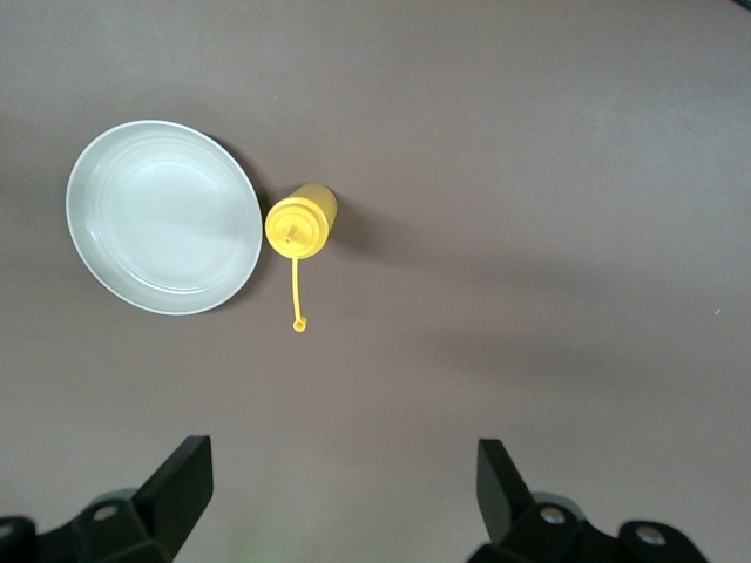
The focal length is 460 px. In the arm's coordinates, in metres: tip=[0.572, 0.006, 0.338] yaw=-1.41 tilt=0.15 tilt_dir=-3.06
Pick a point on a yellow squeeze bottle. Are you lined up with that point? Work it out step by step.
Yellow squeeze bottle: at (300, 222)
Going straight down, the gripper lands at: (368, 257)
Offset right in the picture ≈ -0.045 m
Offset up in the picture ≈ 0.058 m
Picture right, in the arm's axes = (cos(yaw), sin(yaw)) = (cos(-1.41), sin(-1.41)) = (0.160, -0.987)
Picture up, in the arm's axes = (-sin(yaw), cos(yaw)) = (0.987, 0.160)
Move = offset right * picture right + offset up * picture up = -0.045 * (0.160, -0.987) + 0.058 * (0.987, 0.160) = (0.050, 0.054) m
New position = tip + move = (0.572, 0.006) + (0.050, 0.054) = (0.622, 0.060) m
Distance to move = sqrt(0.050^2 + 0.054^2) = 0.074 m
Lined up (within 0.02 m)? 0.074 >= 0.02, so no
